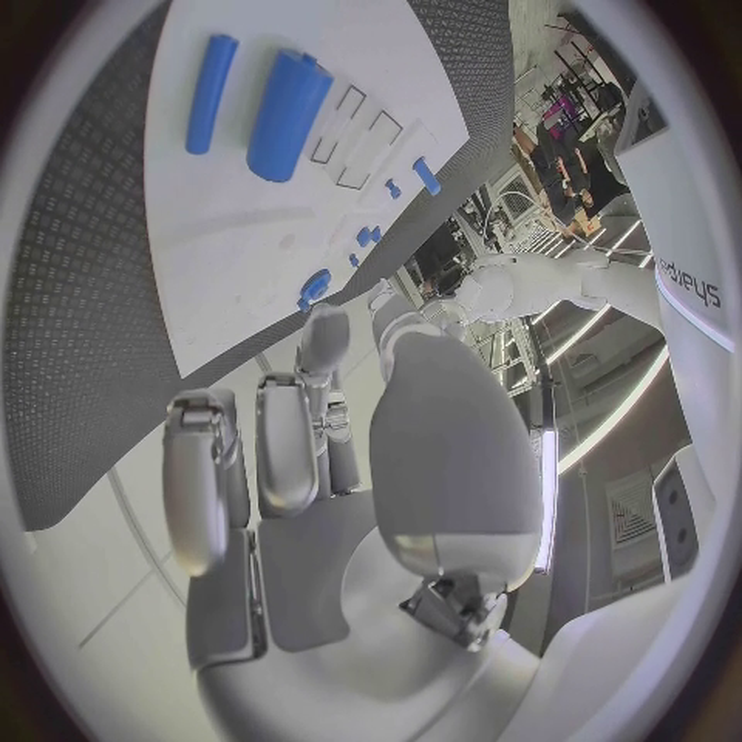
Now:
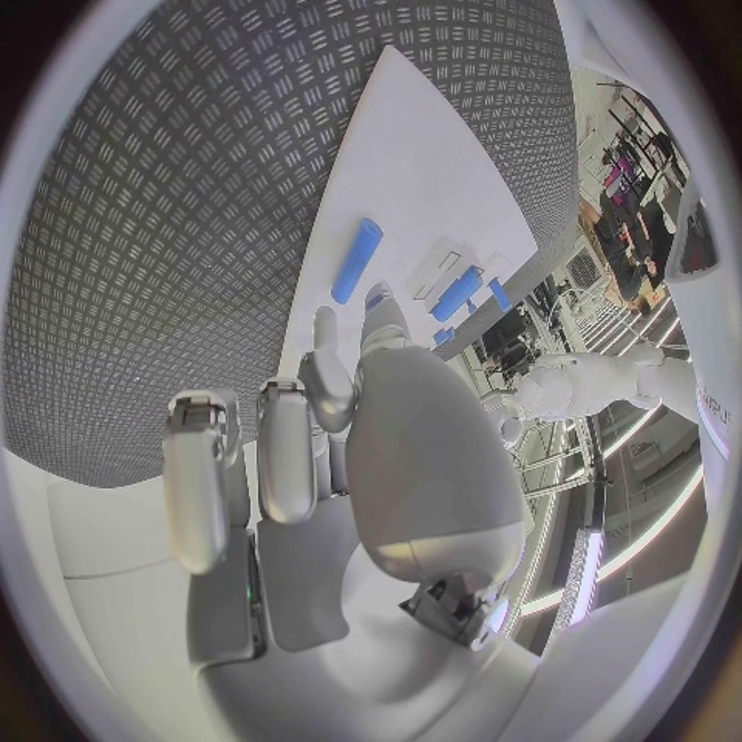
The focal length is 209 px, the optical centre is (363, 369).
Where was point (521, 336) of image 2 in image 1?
[456, 257]
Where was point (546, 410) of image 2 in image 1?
[487, 308]
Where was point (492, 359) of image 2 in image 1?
[428, 283]
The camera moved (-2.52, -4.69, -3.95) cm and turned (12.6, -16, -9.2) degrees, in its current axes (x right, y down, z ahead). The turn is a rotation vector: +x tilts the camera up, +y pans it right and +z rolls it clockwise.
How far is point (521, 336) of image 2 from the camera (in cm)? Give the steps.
Match in image 1: (456, 257)
Lens distortion: too large to triangulate
Depth by eye ≈ 145.8 cm
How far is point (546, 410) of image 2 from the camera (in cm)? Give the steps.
Match in image 1: (487, 308)
Lens distortion: too large to triangulate
Depth by eye ≈ 32.7 cm
